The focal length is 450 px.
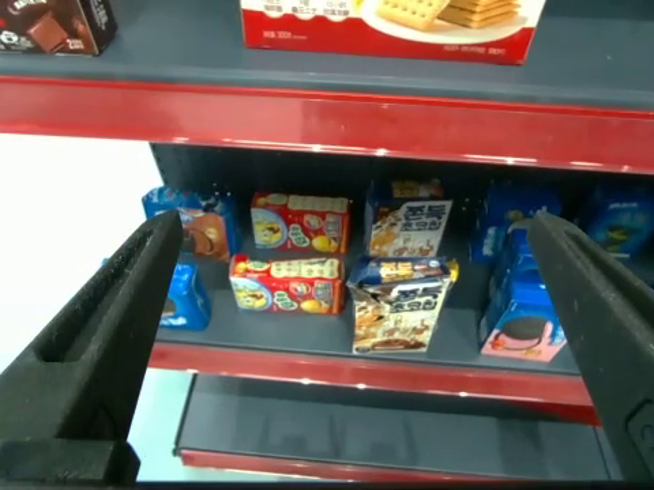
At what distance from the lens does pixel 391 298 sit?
1.629 feet

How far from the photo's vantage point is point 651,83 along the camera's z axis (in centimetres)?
29.4

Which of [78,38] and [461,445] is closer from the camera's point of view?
[78,38]

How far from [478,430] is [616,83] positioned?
2.479 feet

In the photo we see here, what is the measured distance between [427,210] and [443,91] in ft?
1.04

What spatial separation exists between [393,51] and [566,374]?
0.49m

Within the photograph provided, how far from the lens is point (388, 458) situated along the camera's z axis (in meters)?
0.83

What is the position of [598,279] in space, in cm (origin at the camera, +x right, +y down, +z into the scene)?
(6.0, 0.8, 9.8)

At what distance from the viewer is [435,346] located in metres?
0.58

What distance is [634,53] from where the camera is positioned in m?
0.32

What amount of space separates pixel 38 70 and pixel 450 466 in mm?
874

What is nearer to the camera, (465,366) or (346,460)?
(465,366)

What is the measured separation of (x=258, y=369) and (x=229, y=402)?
34.7cm

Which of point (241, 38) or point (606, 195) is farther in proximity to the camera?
point (606, 195)

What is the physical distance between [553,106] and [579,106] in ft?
0.06

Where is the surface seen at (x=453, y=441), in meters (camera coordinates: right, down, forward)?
(0.245, 0.383, 0.854)

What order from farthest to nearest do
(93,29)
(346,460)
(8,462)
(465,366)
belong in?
(346,460)
(465,366)
(93,29)
(8,462)

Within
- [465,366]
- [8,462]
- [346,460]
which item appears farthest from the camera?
[346,460]

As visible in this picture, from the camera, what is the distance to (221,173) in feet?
2.29

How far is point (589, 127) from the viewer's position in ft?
0.90

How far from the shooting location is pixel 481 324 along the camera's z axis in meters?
0.59

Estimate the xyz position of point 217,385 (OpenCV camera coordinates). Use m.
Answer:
(-0.225, 0.289, 0.896)

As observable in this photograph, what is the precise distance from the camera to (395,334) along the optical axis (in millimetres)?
542
